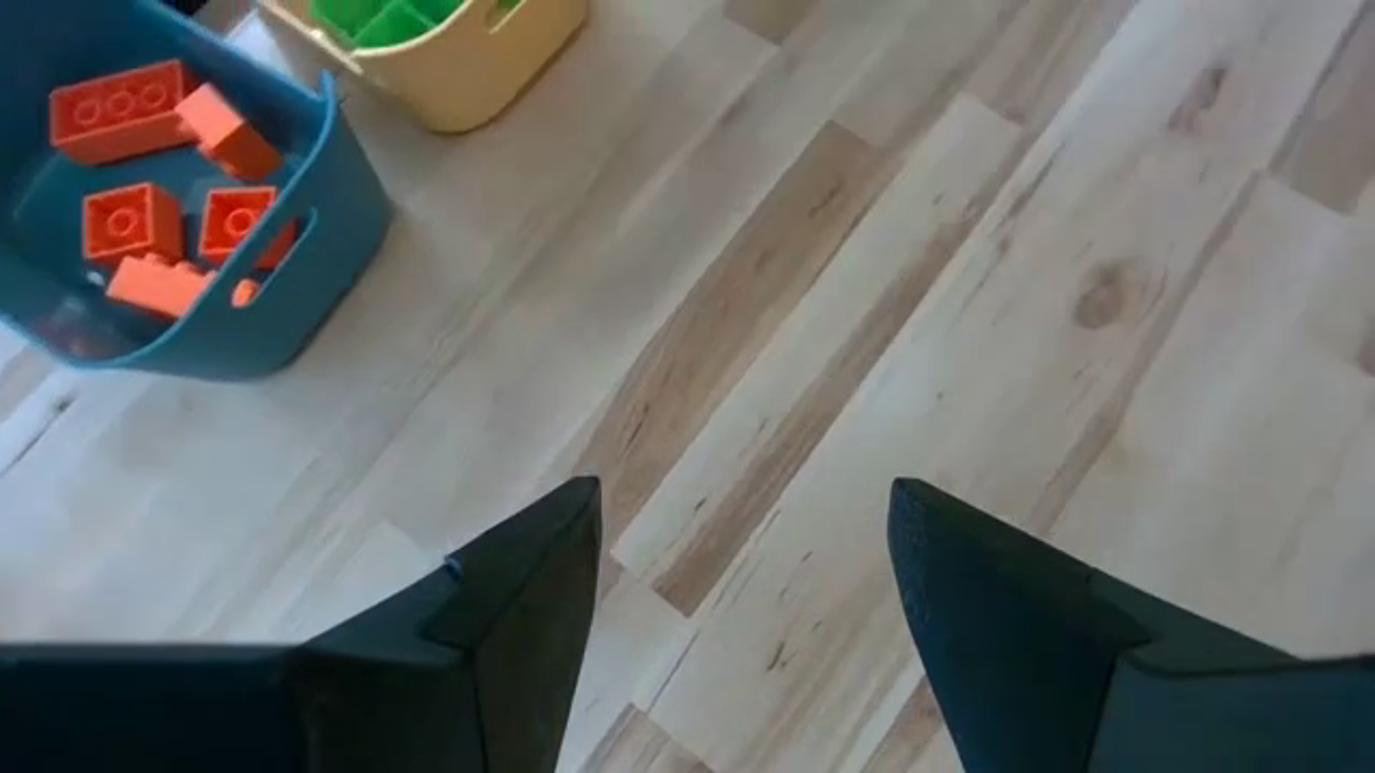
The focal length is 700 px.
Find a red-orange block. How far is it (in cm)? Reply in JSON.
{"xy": [112, 114], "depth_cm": 33.9}
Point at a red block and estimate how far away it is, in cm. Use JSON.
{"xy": [237, 205], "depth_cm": 32.8}
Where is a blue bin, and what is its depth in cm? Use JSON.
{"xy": [74, 41], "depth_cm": 34.1}
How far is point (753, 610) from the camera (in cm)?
28.8
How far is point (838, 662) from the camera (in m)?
0.281
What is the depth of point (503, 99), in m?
0.341
